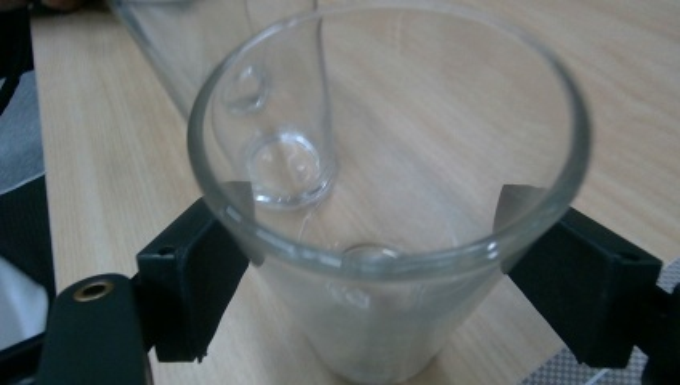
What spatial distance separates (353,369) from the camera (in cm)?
11.3

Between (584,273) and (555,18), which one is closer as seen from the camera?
(584,273)

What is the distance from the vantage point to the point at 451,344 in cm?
13.4

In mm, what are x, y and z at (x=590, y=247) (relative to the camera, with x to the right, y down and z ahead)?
(48, 11, 66)

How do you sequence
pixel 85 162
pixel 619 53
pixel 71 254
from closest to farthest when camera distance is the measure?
pixel 71 254 < pixel 85 162 < pixel 619 53

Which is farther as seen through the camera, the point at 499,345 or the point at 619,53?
the point at 619,53

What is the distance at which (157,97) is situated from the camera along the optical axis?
0.240m

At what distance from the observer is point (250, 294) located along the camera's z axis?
152 millimetres

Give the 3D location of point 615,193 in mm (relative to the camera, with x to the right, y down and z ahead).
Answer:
(135, 1, 169)

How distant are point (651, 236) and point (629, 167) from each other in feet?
0.134

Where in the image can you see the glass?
(385, 241)

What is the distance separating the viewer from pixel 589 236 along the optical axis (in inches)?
2.67

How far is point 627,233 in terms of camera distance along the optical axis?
6.14 inches

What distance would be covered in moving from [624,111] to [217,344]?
0.815 feet

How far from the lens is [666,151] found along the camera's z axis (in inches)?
7.16

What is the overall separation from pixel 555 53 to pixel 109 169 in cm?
29.6

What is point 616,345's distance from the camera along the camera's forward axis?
66 mm
